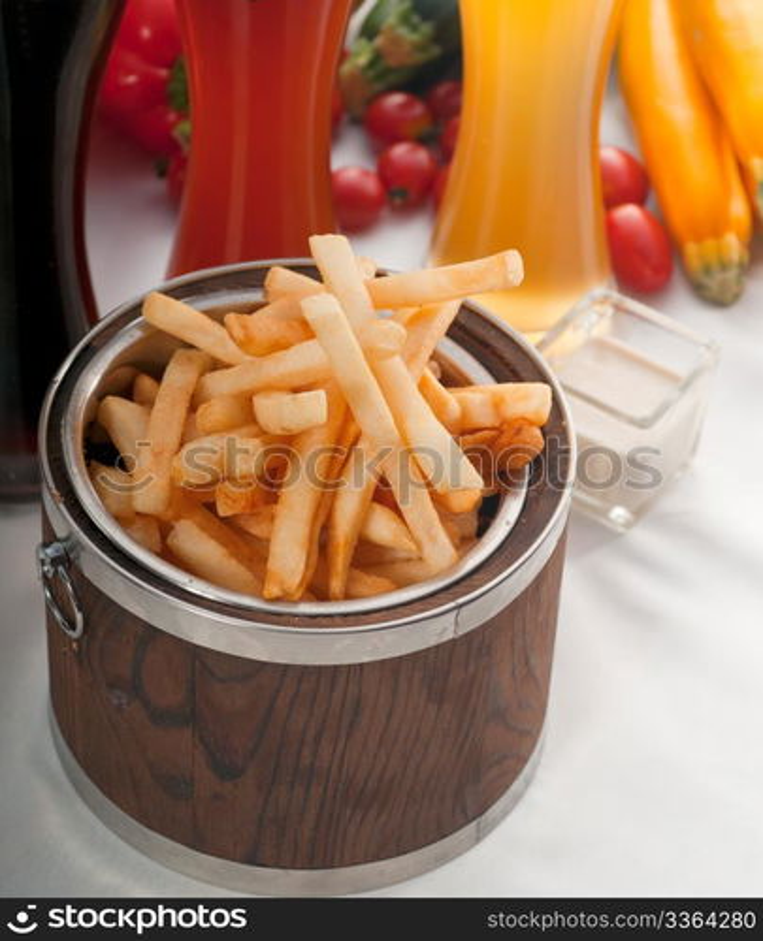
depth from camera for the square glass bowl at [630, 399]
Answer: roughly 94.2 cm
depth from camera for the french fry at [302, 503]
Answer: roughly 75.7 cm
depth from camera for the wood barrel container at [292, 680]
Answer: roughly 75.6 cm
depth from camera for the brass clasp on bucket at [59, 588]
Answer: roughly 78.2 cm
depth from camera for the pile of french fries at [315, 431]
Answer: roughly 77.2 cm
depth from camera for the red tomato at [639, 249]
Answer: roughly 101.0 cm
